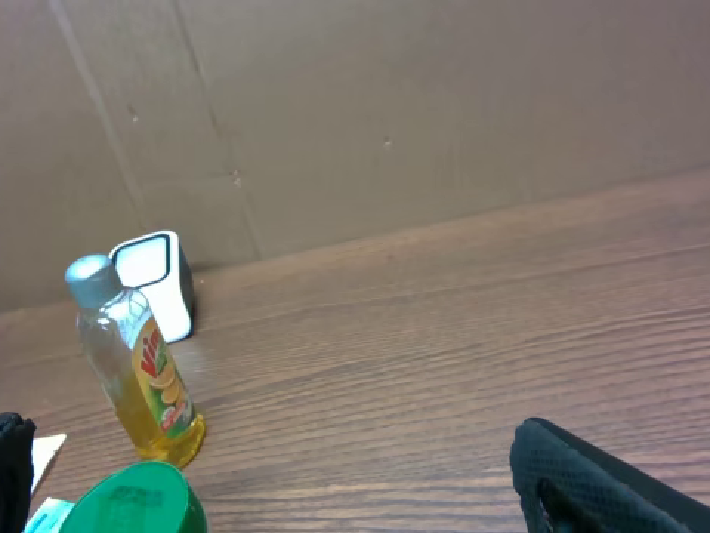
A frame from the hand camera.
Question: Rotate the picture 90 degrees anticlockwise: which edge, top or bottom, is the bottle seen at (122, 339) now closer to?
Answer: bottom

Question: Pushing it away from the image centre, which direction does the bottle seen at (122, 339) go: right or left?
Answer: left

